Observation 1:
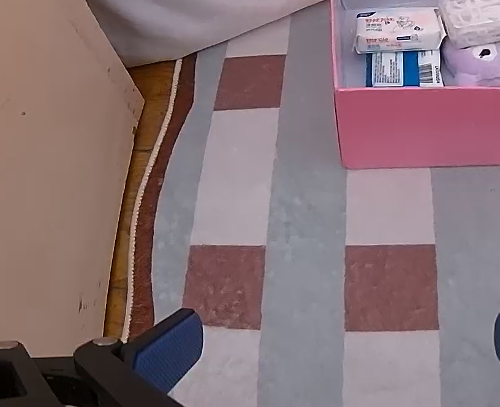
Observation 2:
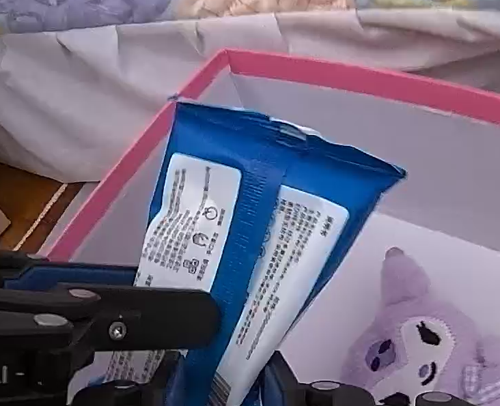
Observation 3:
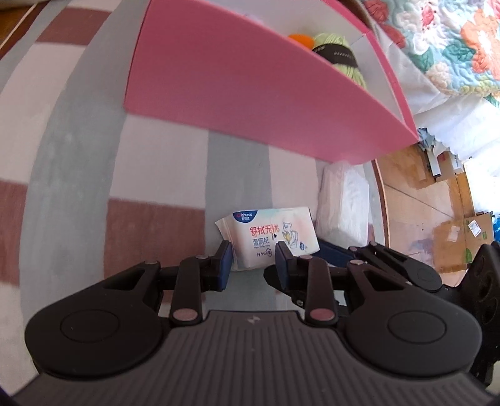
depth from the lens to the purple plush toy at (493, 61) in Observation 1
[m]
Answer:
The depth is 0.353 m.
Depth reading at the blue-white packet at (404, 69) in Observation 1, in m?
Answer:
Roughly 0.382 m from the viewpoint.
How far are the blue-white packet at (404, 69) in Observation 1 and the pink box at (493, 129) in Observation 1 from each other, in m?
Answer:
Close to 0.113 m.
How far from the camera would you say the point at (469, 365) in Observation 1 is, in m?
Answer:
Its depth is about 0.291 m.
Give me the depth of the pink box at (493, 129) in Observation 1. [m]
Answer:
About 0.300 m.
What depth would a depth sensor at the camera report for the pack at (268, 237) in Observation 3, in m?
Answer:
0.161 m, roughly.
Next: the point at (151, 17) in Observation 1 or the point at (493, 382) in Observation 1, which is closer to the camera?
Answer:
The point at (493, 382) in Observation 1 is closer to the camera.
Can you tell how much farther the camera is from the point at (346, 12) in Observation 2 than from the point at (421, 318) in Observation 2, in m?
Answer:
It's 0.048 m deeper.
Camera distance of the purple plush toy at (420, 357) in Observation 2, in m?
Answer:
I'd say 0.197 m.
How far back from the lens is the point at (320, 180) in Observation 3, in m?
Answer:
0.259 m.
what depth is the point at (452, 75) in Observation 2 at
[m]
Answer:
It's 0.267 m away.
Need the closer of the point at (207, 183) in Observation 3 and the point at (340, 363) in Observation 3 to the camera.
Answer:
I'd say the point at (340, 363) in Observation 3.
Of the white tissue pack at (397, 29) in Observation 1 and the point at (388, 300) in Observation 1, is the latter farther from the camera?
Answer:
No
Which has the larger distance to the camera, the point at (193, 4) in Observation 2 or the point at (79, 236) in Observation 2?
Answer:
The point at (193, 4) in Observation 2 is further away.
